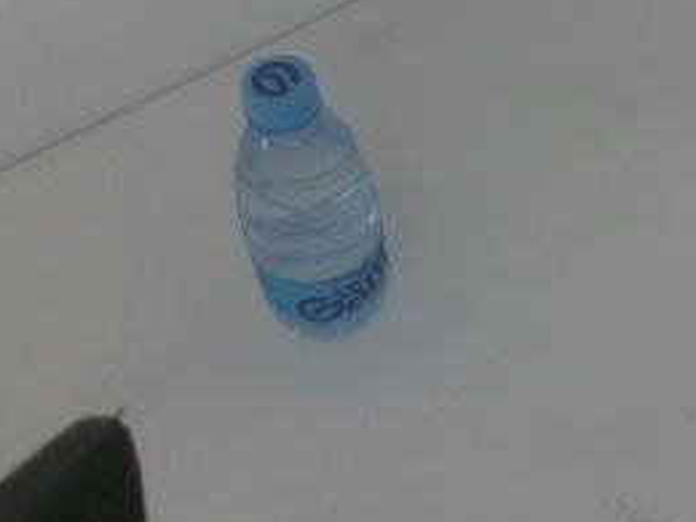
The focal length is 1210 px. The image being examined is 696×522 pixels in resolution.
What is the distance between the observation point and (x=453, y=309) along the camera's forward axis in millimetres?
626

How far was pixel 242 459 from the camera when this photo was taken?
59.8cm

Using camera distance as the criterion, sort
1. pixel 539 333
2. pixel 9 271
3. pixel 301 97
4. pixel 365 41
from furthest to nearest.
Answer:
1. pixel 365 41
2. pixel 9 271
3. pixel 539 333
4. pixel 301 97

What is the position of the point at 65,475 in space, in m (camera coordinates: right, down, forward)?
(-0.023, 0.018, 0.105)

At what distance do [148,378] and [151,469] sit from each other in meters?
0.050

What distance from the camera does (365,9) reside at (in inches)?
29.76

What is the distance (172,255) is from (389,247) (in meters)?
0.118

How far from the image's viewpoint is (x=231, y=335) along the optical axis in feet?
2.091

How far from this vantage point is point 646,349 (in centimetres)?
59.6

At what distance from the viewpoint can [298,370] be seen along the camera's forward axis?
0.620 metres

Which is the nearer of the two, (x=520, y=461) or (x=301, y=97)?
(x=301, y=97)

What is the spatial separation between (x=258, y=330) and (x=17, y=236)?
15.5cm

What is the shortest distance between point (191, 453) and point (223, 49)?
258 mm

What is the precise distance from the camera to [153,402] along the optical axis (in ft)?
2.044

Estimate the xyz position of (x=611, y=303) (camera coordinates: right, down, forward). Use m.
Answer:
(0.135, 0.022, 0.612)

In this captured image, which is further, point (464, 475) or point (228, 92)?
point (228, 92)

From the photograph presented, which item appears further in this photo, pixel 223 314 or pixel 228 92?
pixel 228 92

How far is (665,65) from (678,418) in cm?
22.9

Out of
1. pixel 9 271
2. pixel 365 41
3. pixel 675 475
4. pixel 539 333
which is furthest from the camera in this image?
pixel 365 41

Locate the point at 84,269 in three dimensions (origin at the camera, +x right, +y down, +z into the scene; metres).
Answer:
(-0.141, 0.004, 0.676)

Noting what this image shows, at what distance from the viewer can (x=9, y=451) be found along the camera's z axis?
0.620 meters

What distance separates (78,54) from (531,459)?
1.098ft

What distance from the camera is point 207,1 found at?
70.5 centimetres
